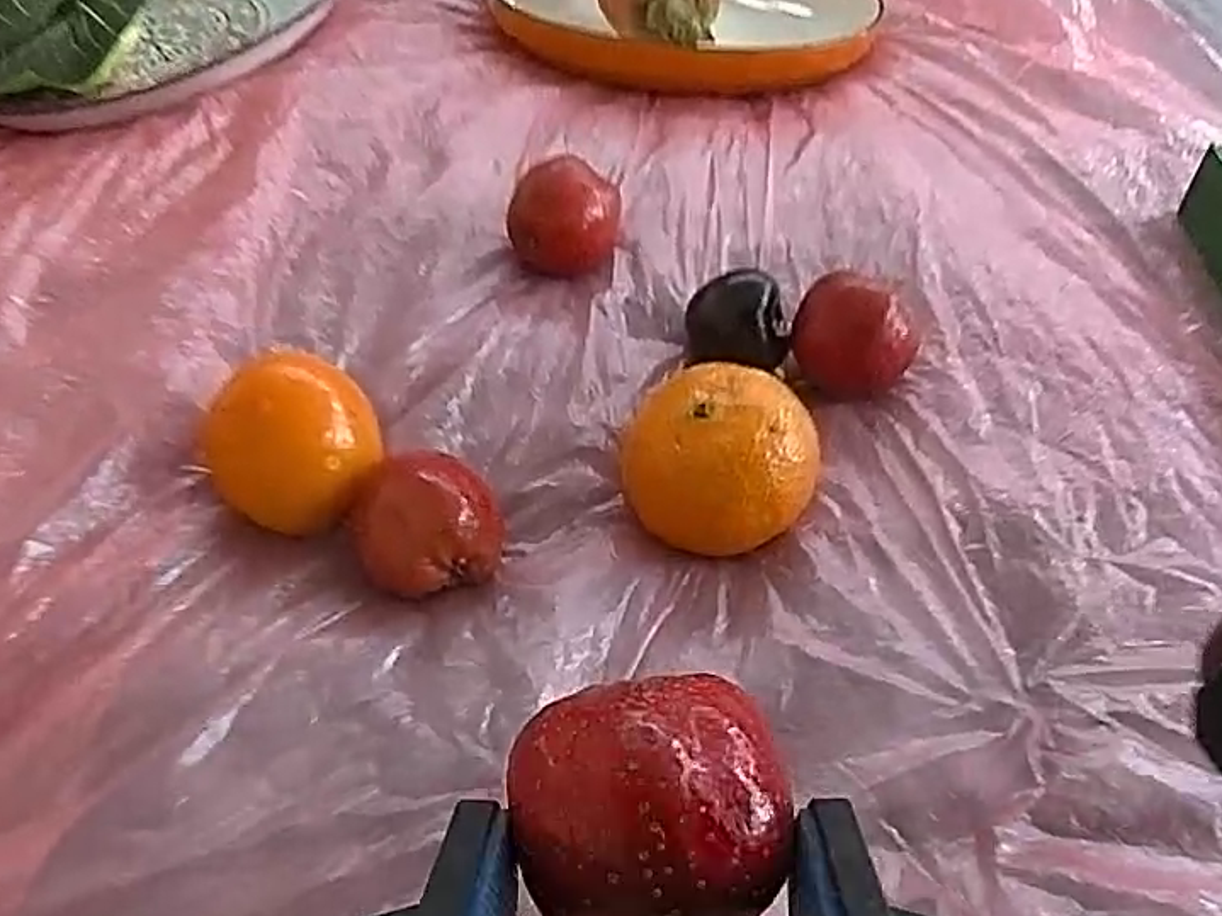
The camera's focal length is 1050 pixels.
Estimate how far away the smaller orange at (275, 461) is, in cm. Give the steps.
Real size ≈ 3.9 cm
Edge pixels: (241, 513), (339, 368)
Size in the image = √((339 - 241)² + (513 - 368)²) = 175 px
Depth = focal length · real size / size in the image = 1050 · 3.9 / 175 = 23.4 cm
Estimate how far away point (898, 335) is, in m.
0.259
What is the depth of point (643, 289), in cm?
28.5
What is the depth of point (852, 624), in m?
0.224
